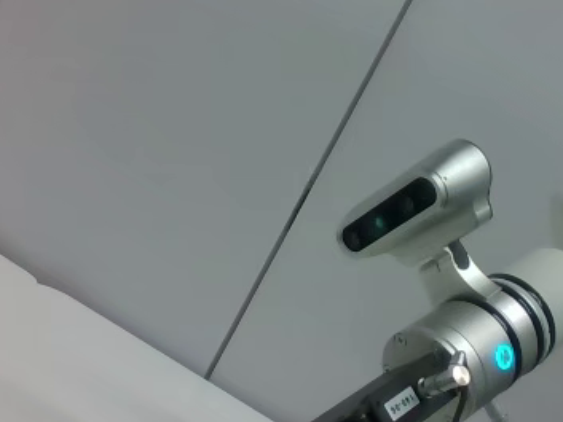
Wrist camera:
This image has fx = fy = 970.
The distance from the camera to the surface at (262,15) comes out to nine hundred twenty-nine millimetres.
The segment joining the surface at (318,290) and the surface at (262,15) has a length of two hundred sixty-eight millimetres.
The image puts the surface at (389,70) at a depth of eight hundred ninety-four millimetres.
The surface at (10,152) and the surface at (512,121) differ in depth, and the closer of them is the surface at (512,121).
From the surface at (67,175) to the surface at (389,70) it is three hundred forty millimetres.
